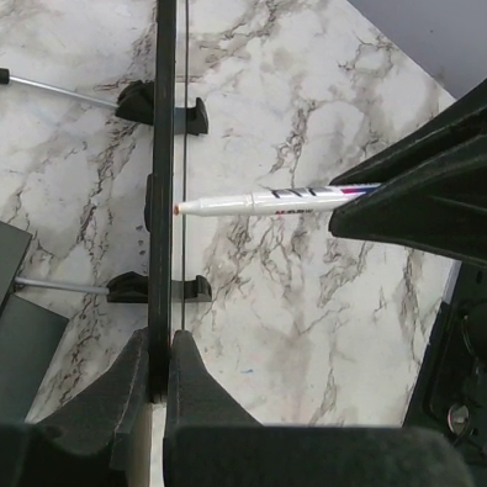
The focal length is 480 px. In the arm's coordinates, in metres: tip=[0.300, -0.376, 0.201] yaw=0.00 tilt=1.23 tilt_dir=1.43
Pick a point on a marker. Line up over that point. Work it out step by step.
Marker: at (282, 201)
Going straight down, the gripper lands at: (72, 395)
Offset right in the picture ≈ 0.049 m
Offset up in the picture ≈ 0.060 m
Picture right, in the arm's axes = (cos(yaw), sin(yaw)) = (cos(0.00), sin(0.00)) = (1.000, 0.000)
Picture up, in the arm's axes = (-sin(yaw), cos(yaw)) = (0.000, 1.000)
Move = offset right × picture right + offset up × picture up = 0.049 × (1.000, 0.000) + 0.060 × (0.000, 1.000) = (0.049, 0.060) m
Target = tip + move = (0.300, -0.376) + (0.049, 0.060) = (0.349, -0.316) m
Length of the move = √(0.049² + 0.060²) = 0.077 m
Lined up to begin with (within 0.02 m)? 0.077 ≥ 0.02, so no
